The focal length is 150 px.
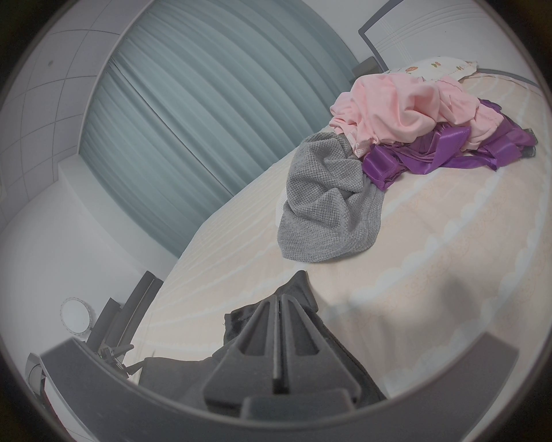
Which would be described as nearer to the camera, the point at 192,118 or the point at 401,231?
the point at 401,231

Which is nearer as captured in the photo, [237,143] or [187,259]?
[187,259]

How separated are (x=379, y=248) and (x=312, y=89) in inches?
56.54

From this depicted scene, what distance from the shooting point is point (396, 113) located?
124 millimetres

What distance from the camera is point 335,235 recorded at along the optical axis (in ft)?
0.51

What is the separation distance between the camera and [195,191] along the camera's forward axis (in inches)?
59.81

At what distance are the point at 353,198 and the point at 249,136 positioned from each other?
1313mm

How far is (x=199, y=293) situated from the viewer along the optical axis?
324mm

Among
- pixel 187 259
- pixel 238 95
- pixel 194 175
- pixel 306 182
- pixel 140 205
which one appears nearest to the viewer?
pixel 306 182

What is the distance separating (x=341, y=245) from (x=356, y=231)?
23 millimetres

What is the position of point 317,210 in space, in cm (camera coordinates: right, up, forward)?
(4.8, 1.2, 16.7)

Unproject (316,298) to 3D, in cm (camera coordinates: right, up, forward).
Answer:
(4.4, -8.3, 14.6)

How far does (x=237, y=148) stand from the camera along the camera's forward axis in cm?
127.0

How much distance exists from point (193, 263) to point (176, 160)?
1.34 metres

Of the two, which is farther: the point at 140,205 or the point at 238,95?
the point at 140,205

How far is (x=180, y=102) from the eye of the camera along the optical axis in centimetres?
100.7

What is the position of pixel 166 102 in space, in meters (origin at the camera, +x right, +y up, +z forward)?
(-1.058, 1.141, 0.985)

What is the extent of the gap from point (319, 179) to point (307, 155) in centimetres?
3.3

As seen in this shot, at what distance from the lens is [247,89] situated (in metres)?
0.99

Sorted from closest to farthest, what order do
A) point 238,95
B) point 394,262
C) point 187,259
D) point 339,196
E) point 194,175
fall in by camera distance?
point 394,262 < point 339,196 < point 187,259 < point 238,95 < point 194,175

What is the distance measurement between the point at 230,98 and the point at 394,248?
4.929 feet

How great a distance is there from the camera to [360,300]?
115 mm

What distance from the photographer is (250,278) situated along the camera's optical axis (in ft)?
0.80
